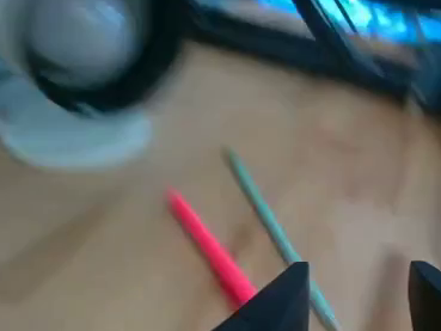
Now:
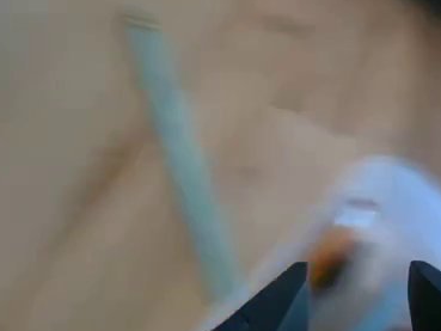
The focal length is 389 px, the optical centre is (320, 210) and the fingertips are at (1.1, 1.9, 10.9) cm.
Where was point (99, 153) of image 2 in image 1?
[227, 236]
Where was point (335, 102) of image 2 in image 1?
[381, 191]
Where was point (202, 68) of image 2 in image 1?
[284, 181]
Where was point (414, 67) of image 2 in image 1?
[438, 165]
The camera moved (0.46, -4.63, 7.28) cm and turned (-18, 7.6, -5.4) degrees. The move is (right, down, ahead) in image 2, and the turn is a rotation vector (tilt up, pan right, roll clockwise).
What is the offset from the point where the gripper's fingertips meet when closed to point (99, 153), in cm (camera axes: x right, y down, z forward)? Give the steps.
Match in image 1: (227, 236)
Lens distortion: small
Corrected for the turn = (227, 236) rotated by (18, -7.6, 5.4) degrees = (170, 98)
Shift in x = 170 - 99 = 71 px
Pixels from centre = 170 - 320 = -150 px
Depth = (focal length * move right - pixels from centre * move ahead) / shift = (389 * 0.46 - (-150) * 7.28) / 71 = (178.94 - (-1092)) / 71 = 1270.94 / 71 = 17.9 cm
Right of the camera ≈ -10.3 cm
Down from the camera ≈ -2.7 cm
Offset = (right, down, depth) - fingertips = (-10.3, -2.7, 17.9) - (1.1, 1.9, 10.9) = (-11.4, -4.6, 7.0) cm
Is that point where the fingertips would close? no
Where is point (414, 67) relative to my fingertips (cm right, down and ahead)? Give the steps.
Match in image 1: (438, 165)
Lens distortion: small
Corrected for the turn = (438, 165) rotated by (18, -7.6, 5.4) degrees = (401, 46)
Shift in y = 46 - 67 = -21 px
Pixels from centre = 46 - 210 = -164 px
Depth = (focal length * move down - pixels from centre * move ahead) / shift = (389 * (-4.63) - (-164) * 7.28) / (-21) = (-1801.07 - (-1193.92)) / (-21) = -607.15 / (-21) = 28.9 cm
Right of the camera = (x - centre x) * depth / focal length = (414 - 320) * 28.9 / 389 = 7.0 cm
Down from the camera = (y - centre y) * depth / focal length = (67 - 210) * 28.9 / 389 = -10.6 cm
Offset = (right, down, depth) - fingertips = (7.0, -10.6, 28.9) - (1.1, 1.9, 10.9) = (5.9, -12.5, 18.0) cm
Is that point where the fingertips would close? no
